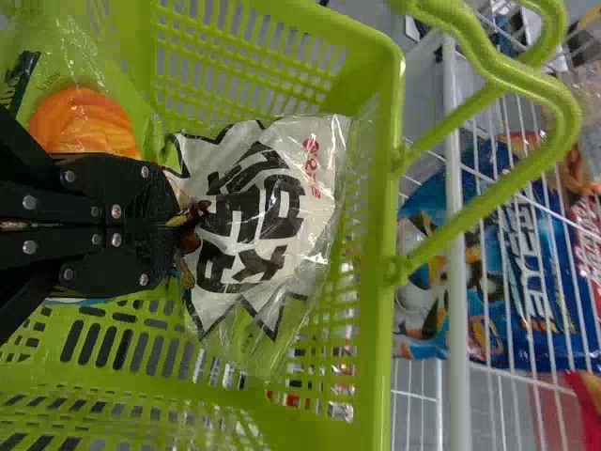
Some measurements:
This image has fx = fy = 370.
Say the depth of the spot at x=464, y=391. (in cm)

Depth: 22.2 centimeters.

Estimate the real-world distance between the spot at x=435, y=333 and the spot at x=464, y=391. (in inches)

Just about 8.9 inches.

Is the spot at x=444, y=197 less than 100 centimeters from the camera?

Yes.

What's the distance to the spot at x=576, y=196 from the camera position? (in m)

Maybe 0.365 meters.

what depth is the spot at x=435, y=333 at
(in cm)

Roughly 43.8 centimeters from the viewpoint.

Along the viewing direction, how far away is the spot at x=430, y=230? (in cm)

Roughly 47.2 centimeters from the viewpoint.

